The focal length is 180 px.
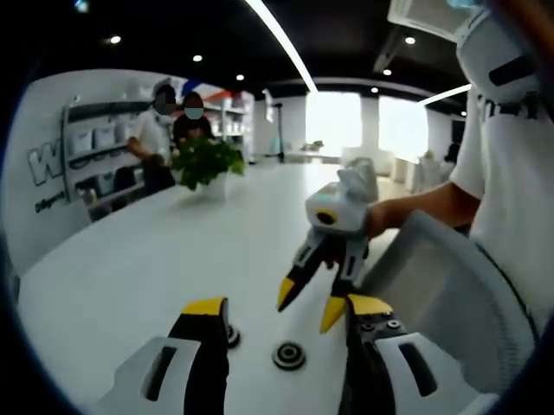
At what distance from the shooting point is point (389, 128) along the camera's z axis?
4014 mm

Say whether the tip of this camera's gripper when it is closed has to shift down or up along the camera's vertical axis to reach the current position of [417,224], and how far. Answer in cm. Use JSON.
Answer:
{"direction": "up", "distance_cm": 4.2}

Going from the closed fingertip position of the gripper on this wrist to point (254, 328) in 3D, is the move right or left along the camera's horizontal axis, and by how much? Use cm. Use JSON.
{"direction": "left", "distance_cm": 4.6}

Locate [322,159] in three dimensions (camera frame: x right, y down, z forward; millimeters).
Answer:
(687, -928, 3052)

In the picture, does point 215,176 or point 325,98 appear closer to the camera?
point 215,176

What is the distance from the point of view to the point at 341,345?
20.5 centimetres

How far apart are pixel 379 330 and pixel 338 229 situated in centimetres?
16.7

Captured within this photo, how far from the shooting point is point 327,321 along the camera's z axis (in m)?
0.180

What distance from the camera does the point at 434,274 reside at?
0.165 m

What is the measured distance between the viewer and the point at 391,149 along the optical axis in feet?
13.738

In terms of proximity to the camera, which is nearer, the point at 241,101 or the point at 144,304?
the point at 144,304

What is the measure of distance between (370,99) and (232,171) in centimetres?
499.4

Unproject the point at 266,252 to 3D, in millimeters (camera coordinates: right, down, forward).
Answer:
(-40, 96, 438)

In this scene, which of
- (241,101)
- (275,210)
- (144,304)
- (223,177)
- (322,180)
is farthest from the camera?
(241,101)

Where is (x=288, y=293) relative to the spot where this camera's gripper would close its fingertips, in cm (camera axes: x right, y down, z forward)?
(0.4, 4.8, 11.3)

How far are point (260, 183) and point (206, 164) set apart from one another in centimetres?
42.7

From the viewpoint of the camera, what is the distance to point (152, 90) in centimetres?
154.8

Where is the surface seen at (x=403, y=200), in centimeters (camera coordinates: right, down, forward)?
(20.9, -2.2, 26.9)

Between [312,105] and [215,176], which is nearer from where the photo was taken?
[215,176]

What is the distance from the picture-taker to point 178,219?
63.7cm

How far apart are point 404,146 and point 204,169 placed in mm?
5200

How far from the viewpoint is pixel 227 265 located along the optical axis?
0.389 metres

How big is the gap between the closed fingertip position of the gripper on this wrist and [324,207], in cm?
12.0

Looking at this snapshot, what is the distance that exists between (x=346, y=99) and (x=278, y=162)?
12.298 feet

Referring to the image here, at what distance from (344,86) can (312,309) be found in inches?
215.72

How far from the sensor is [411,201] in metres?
0.258

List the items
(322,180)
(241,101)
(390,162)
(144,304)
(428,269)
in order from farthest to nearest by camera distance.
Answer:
(390,162) > (241,101) > (322,180) > (144,304) > (428,269)
